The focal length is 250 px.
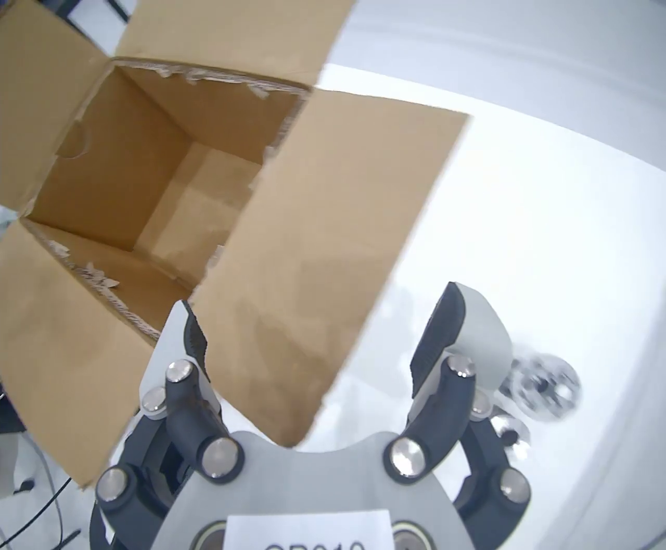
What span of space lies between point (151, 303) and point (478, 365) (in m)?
0.29

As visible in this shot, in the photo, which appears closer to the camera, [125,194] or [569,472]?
[569,472]

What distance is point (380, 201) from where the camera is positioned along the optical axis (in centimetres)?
14.8

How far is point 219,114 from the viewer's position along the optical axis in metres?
0.30

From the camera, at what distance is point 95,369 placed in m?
0.18

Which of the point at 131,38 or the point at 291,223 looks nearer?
the point at 291,223

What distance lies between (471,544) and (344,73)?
51.0 cm

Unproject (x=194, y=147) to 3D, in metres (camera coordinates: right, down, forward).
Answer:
(-0.231, -0.214, 0.425)

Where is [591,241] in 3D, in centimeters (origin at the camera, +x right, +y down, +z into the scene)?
(29.9, -3.5, 26.5)

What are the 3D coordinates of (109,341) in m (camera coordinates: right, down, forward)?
(-0.168, 0.054, 0.188)

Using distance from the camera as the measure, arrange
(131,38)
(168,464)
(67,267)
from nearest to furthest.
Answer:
1. (168,464)
2. (67,267)
3. (131,38)

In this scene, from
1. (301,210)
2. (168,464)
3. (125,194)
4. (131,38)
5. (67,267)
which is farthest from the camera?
(125,194)

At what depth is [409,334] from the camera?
29.1cm

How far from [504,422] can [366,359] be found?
14.9 centimetres

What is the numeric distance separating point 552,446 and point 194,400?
0.34 meters

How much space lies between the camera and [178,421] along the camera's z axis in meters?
0.07

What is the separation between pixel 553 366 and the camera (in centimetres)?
21.5

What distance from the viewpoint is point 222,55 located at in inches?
8.82

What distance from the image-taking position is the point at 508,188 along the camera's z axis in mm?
298

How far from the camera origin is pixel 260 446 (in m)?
0.06

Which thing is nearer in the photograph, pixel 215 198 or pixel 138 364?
pixel 138 364

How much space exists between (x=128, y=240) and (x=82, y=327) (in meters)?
0.26
